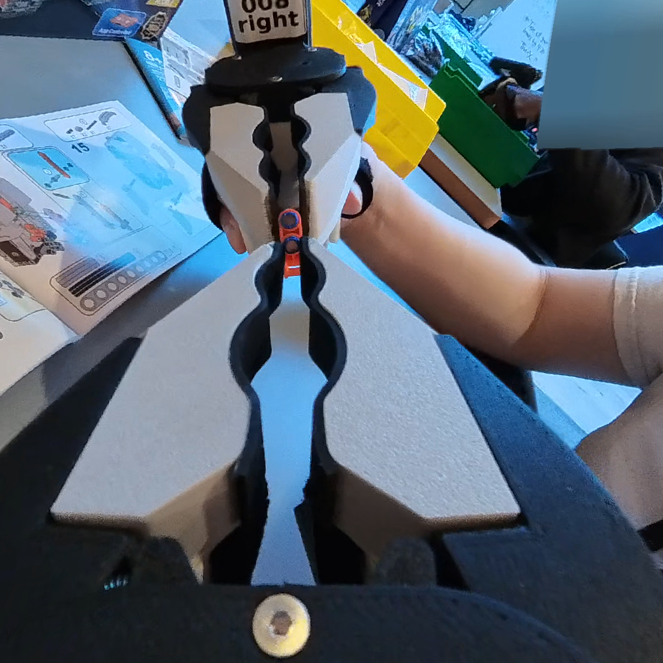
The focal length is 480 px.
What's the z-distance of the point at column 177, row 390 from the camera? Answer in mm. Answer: roughly 83 mm
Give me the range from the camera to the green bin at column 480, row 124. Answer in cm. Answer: roughly 100.0 cm
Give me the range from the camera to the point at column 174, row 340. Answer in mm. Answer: roughly 93 mm
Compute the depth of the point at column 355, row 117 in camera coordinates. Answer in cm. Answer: roughly 20.0 cm
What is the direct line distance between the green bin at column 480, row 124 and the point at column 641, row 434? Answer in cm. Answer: roughly 81.4 cm
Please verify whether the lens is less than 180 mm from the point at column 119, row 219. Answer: nope
